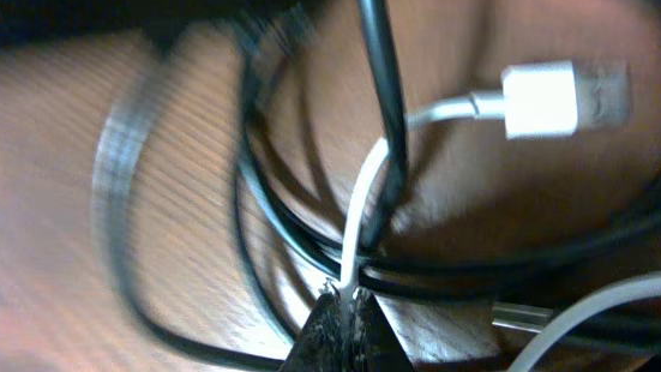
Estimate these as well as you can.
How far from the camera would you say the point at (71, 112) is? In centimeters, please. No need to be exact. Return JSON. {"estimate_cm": 16}
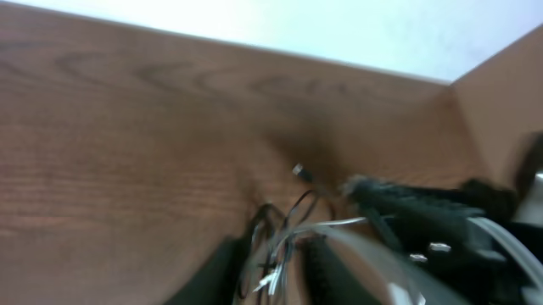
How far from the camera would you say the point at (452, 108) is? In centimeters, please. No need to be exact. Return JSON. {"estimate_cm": 82}
